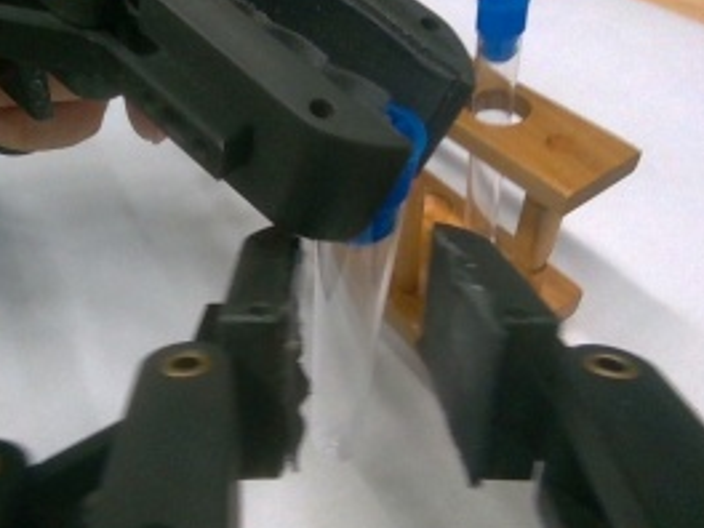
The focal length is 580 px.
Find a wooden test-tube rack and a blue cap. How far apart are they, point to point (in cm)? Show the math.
Wooden test-tube rack: pixel (553, 153), depth ≈ 18.6 cm
Blue cap: pixel (500, 20), depth ≈ 18.2 cm
Gap across the image ≈ 4.5 cm
Depth gap = 18.6 - 18.2 = 0.4 cm
Total distance = √(gap across the image² + depth gap²) = √(4.5² + 0.4²) = 4.5 cm
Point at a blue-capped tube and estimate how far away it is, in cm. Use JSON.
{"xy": [350, 265], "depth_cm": 10.3}
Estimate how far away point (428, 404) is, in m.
0.221
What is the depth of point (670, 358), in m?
0.226
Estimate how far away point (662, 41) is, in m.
0.384
